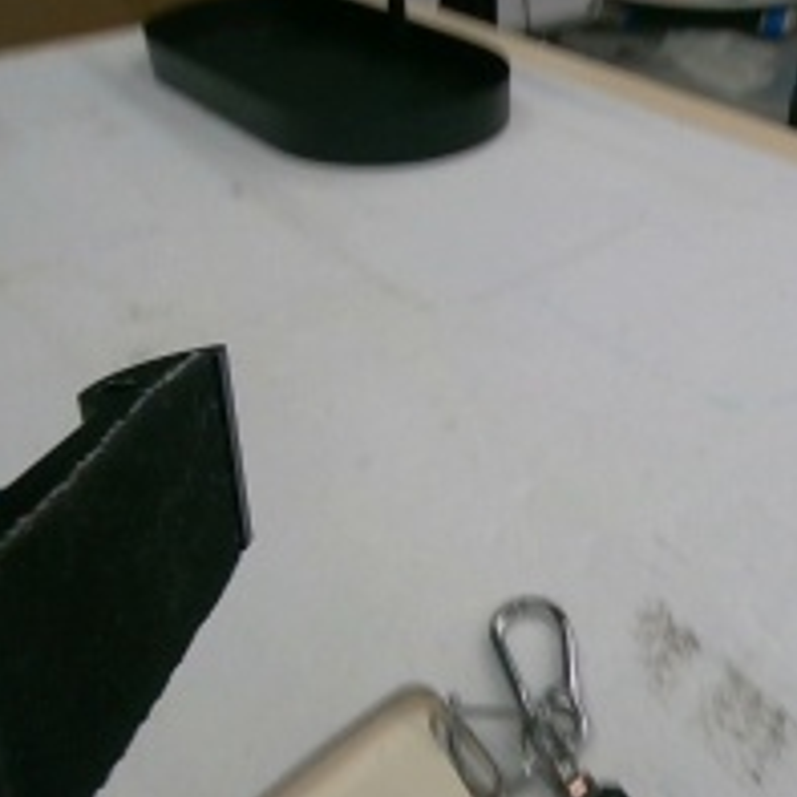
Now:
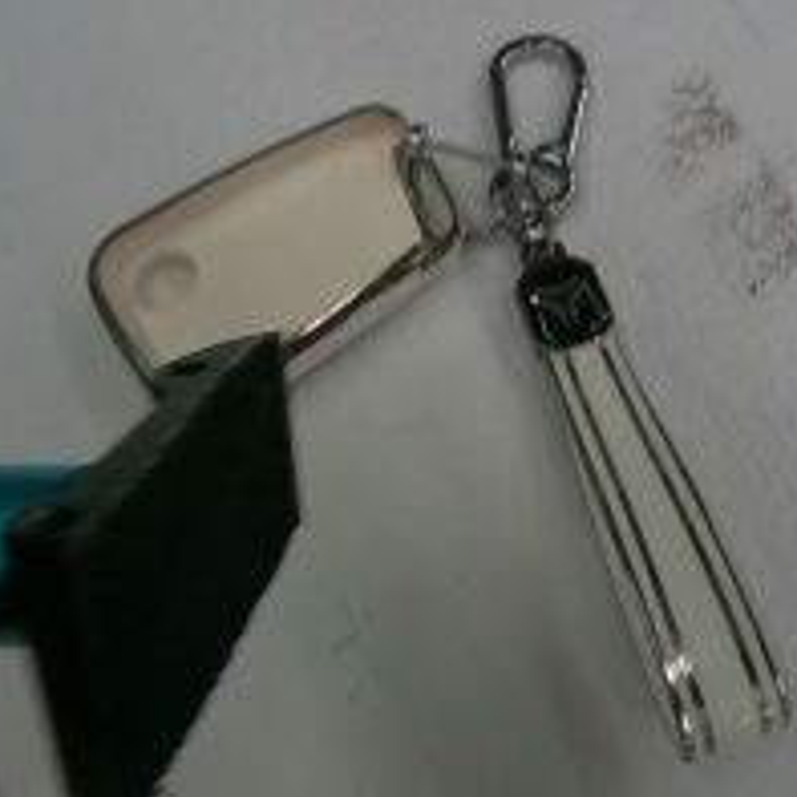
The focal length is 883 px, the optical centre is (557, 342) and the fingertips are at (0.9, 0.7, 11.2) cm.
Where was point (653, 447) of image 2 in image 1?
out of view
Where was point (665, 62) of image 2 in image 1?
[624, 599]
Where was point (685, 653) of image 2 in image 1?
out of view
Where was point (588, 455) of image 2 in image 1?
out of view
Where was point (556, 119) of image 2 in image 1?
[554, 665]
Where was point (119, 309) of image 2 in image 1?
out of view
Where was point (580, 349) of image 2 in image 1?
out of view
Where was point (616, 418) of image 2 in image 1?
out of view
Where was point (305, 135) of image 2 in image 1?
[356, 728]
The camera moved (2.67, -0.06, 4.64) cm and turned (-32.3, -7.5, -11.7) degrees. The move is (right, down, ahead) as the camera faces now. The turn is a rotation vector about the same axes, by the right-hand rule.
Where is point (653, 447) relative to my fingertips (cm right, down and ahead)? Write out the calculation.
Same point in image 1: out of view, so can't triangulate
Depth by eye ≈ 15.7 cm
Right of the camera = (x − centre x) × depth ÷ focal length = (653 − 557) × 15.7 ÷ 883 = 1.7 cm
Down from the camera = (y − centre y) × depth ÷ focal length = (447 − 342) × 15.7 ÷ 883 = 1.9 cm
From the fingertips = (right, down, depth) − fingertips = (1.7, 1.9, 15.7) − (0.9, 0.7, 11.2) = (0.8, 1.2, 4.5) cm
Between the fingers? no
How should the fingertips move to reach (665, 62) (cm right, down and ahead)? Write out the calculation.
Same point in image 1: (624, 599)
Lens distortion: small
With the camera's turn undone = (624, 599) rotated by (32.3, 7.5, 11.7) degrees = (742, 112)
Disparity in x = 742 − 665 = 77 px
Pixels from centre = 742 − 557 = 185 px
Depth = (focal length × move right − pixels from centre × move ahead) ÷ disparity = (883 × 2.67 − 185 × 4.64) ÷ 77 = (2357.61 − 858.4) ÷ 77 = 1499.21 ÷ 77 = 19.5 cm
Right of the camera = (x − centre x) × depth ÷ focal length = (665 − 557) × 19.5 ÷ 883 = 2.4 cm
Down from the camera = (y − centre y) × depth ÷ focal length = (62 − 342) × 19.5 ÷ 883 = -6.2 cm
From the fingertips = (right, down, depth) − fingertips = (2.4, -6.2, 19.5) − (0.9, 0.7, 11.2) = (1.5, -6.9, 8.3) cm
Between the fingers? no
